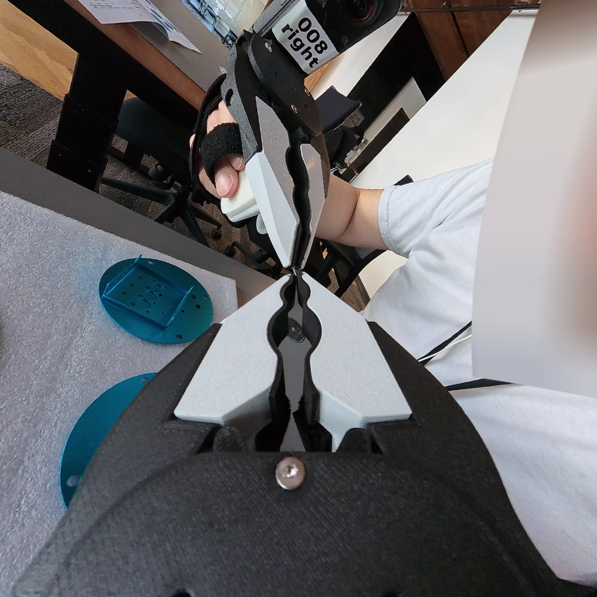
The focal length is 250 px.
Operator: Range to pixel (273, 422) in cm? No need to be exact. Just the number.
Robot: 19
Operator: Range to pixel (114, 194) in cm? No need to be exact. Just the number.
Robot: 122
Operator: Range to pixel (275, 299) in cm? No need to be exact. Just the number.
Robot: 11
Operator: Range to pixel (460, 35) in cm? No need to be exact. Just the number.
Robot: 392
